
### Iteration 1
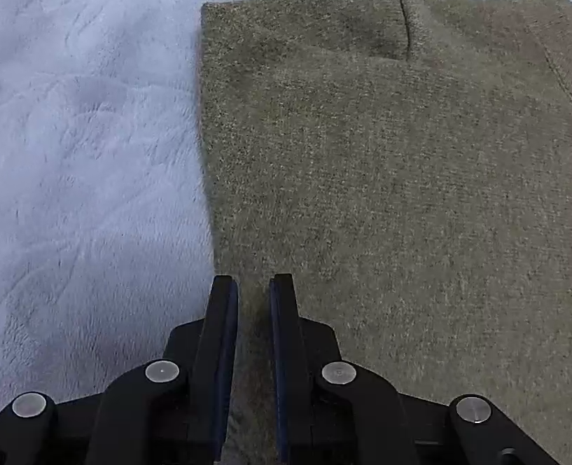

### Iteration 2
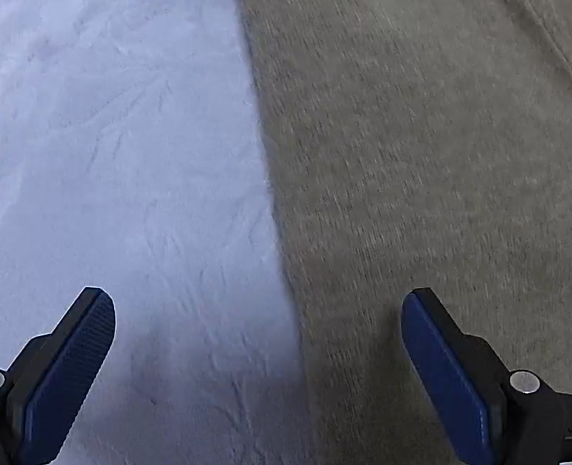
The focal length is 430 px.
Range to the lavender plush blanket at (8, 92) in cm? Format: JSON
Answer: {"value_cm": 18.6}
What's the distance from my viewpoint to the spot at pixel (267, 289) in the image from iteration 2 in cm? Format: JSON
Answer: {"value_cm": 18.4}
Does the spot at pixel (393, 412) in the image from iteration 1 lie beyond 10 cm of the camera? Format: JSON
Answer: {"value": false}
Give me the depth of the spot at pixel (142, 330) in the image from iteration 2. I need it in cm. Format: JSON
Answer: {"value_cm": 17.4}
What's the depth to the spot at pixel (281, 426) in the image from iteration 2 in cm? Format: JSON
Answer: {"value_cm": 17.2}
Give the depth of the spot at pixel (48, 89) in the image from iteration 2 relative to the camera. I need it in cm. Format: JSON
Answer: {"value_cm": 19.0}
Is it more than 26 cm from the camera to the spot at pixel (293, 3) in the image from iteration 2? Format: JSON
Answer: {"value": false}
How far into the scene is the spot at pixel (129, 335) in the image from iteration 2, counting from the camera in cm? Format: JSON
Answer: {"value_cm": 17.3}
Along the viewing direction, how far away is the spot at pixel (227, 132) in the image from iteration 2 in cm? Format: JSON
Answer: {"value_cm": 19.8}
